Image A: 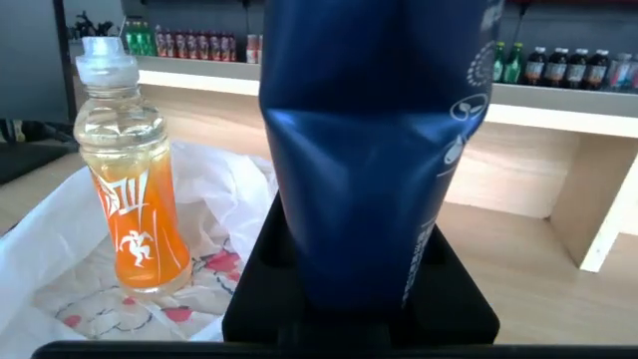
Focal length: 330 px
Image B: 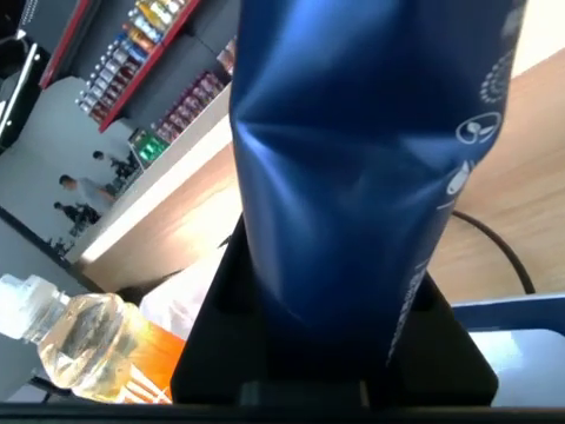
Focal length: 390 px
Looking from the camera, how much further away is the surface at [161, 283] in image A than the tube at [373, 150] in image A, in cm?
It's 27.2 centimetres farther away.
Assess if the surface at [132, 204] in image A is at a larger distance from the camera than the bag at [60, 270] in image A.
Nope.
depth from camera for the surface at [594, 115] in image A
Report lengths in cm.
It's 31.1 centimetres away.
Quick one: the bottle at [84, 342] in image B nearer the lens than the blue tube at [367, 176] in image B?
Nope.
